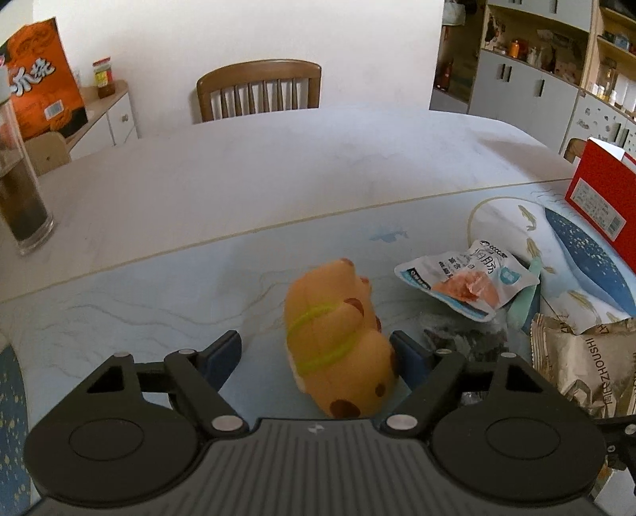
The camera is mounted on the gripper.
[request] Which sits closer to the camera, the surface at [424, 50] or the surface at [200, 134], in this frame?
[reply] the surface at [200, 134]
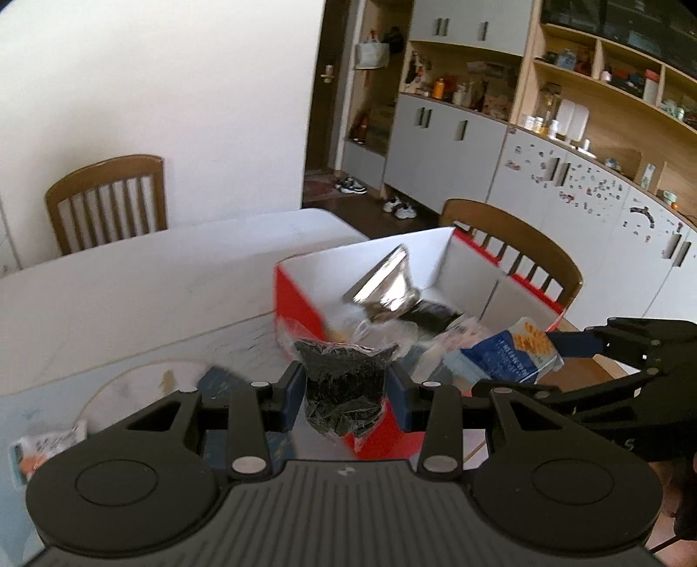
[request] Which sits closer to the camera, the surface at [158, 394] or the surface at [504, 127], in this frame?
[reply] the surface at [158, 394]
